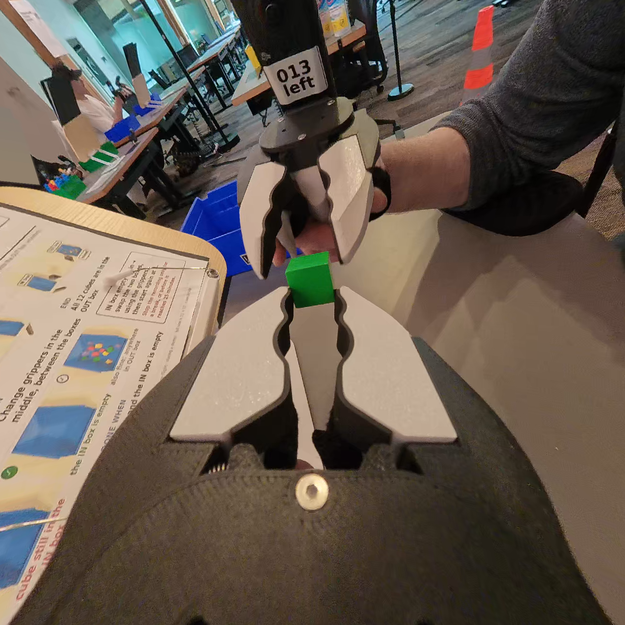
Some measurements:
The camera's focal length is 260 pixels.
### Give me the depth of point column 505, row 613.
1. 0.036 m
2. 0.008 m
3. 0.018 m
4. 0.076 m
1

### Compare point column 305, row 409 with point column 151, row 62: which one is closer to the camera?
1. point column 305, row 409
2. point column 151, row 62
1

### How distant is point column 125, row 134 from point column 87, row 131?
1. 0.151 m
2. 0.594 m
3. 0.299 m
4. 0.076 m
2

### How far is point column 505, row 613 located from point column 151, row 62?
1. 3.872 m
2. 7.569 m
2

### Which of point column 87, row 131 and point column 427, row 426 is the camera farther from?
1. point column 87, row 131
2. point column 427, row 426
1

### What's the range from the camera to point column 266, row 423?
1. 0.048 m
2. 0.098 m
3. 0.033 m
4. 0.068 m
4

